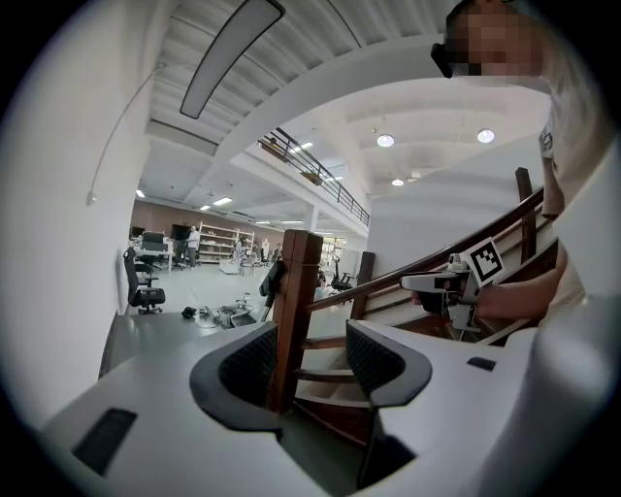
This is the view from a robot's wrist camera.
Distance of the spot at pixel column 403, row 190 from the lens? Use a full sentence. -> The photo places the spot at pixel column 403, row 190 at a depth of 1.67 m.
Ranking the spot at pixel column 425, row 278 and the spot at pixel column 313, row 124 by distance from the camera, which comes out farther? Use a full sentence. -> Checking the spot at pixel column 425, row 278 against the spot at pixel column 313, row 124, the farther from the camera turns out to be the spot at pixel column 313, row 124.
From where this photo was taken, how far away is the spot at pixel column 202, row 158? Use a full sentence. -> Relative to the camera, the spot at pixel column 202, row 158 sits at a depth of 2.08 m.
Out of the spot at pixel column 415, row 187 and the spot at pixel column 219, row 256, which one is the farther away? Use a full sentence. -> Between the spot at pixel column 219, row 256 and the spot at pixel column 415, row 187, the one that lies farther from the camera is the spot at pixel column 219, row 256.
How far is the spot at pixel column 383, row 136 from where the picture was taken? Use a full sentence. -> The distance from the camera to the spot at pixel column 383, row 136 is 3.43 m.
what is distance between the spot at pixel column 415, row 187 and the spot at pixel column 403, row 190
Use a full sentence. -> The distance from the spot at pixel column 415, row 187 to the spot at pixel column 403, row 190 is 0.17 m.
